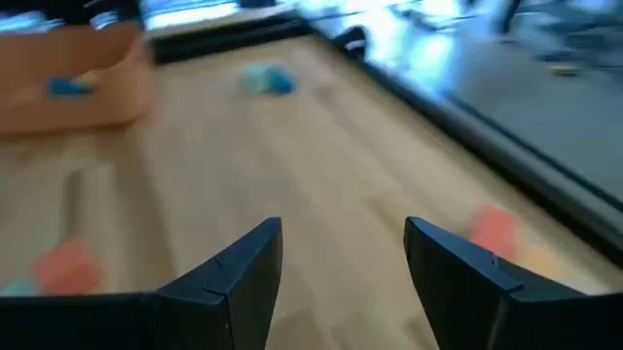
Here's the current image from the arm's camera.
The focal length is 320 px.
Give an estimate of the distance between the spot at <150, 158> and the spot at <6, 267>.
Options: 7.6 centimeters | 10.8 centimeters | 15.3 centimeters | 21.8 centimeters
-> 15.3 centimeters
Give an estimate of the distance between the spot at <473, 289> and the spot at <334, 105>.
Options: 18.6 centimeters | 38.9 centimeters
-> 38.9 centimeters
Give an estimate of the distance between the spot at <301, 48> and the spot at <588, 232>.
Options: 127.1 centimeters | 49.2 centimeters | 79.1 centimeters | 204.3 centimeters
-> 49.2 centimeters
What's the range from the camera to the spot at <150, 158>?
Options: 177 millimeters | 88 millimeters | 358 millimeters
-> 358 millimeters
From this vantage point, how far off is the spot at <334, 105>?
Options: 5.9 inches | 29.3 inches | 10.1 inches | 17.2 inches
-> 17.2 inches
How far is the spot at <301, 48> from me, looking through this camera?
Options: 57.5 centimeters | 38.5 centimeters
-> 57.5 centimeters
